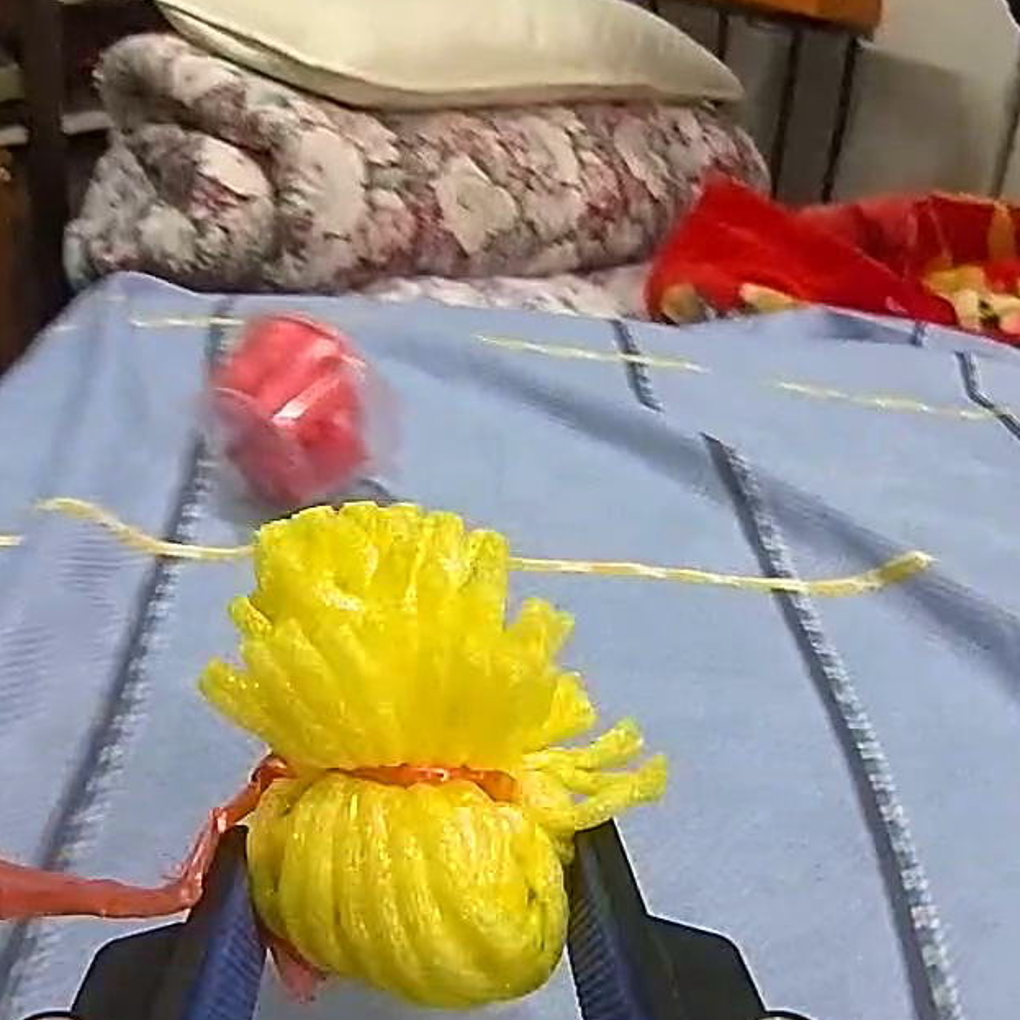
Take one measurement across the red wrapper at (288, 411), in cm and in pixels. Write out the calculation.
True span ~ 4.6 cm
Opposite edges: (207, 425), (375, 397)
Span in the image = sqrt((375 - 207)**2 + (425 - 397)**2) = 170 px
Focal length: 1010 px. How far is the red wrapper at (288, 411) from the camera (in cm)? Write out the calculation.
Distance = focal length * true span / span in the image = 1010 * 4.6 / 170 = 27.3 cm
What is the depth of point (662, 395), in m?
0.353
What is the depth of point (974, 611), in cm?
24.1
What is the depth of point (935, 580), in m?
0.250
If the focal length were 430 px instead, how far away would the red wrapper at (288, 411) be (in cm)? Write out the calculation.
Distance = focal length * true span / span in the image = 430 * 4.6 / 170 = 11.6 cm
